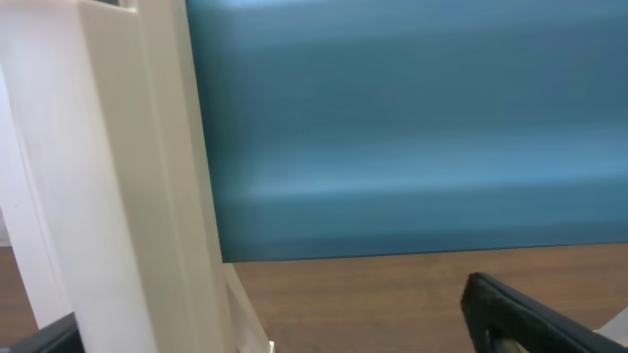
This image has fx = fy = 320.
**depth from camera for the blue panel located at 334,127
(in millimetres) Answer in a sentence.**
It's roughly 77 mm from the lens.

